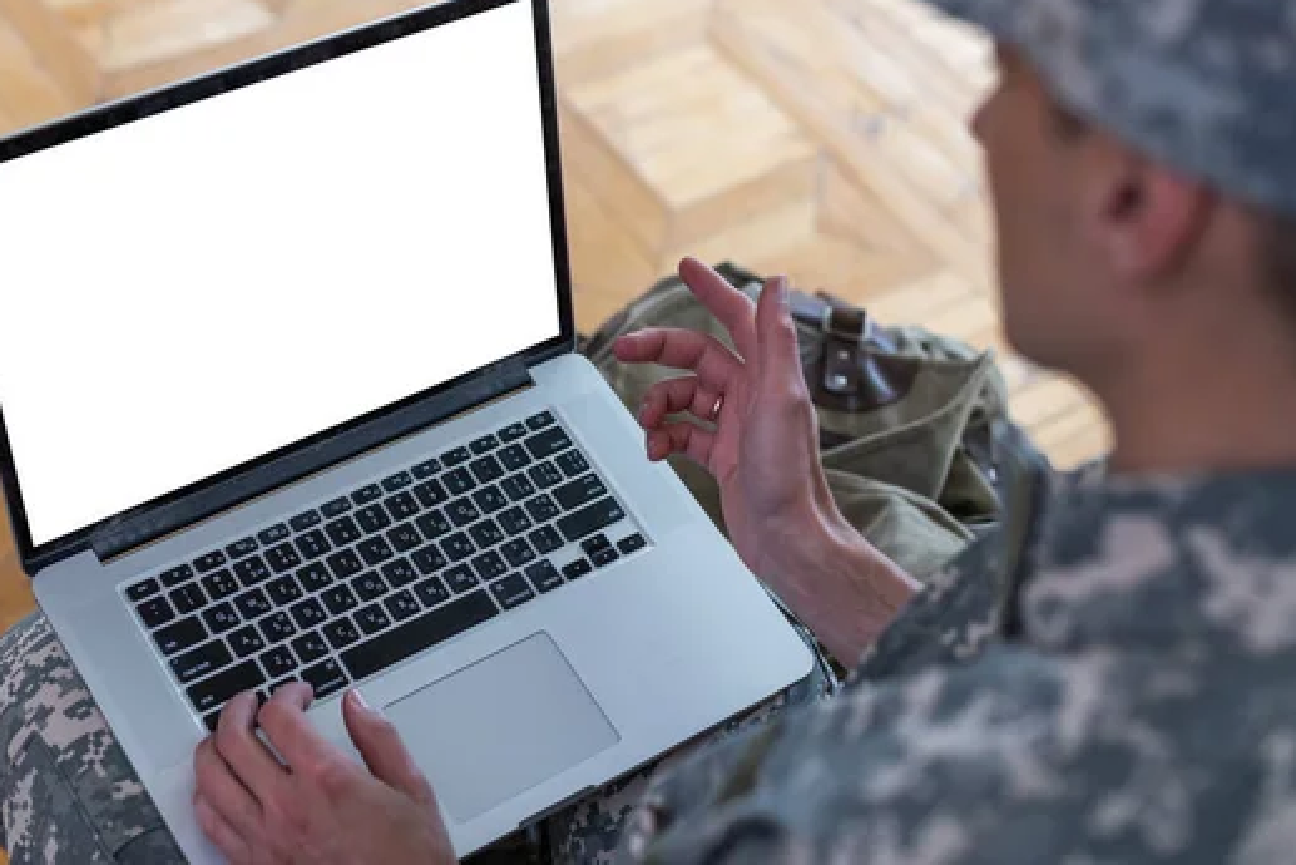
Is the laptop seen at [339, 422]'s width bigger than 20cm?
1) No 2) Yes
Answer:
2)
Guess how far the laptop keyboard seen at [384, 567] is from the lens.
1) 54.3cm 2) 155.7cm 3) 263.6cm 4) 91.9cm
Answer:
2)
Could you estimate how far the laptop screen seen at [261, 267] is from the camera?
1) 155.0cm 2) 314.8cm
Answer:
1)
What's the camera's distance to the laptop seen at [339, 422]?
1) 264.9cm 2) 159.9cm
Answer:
2)
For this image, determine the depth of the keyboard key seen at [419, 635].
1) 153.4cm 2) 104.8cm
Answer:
1)
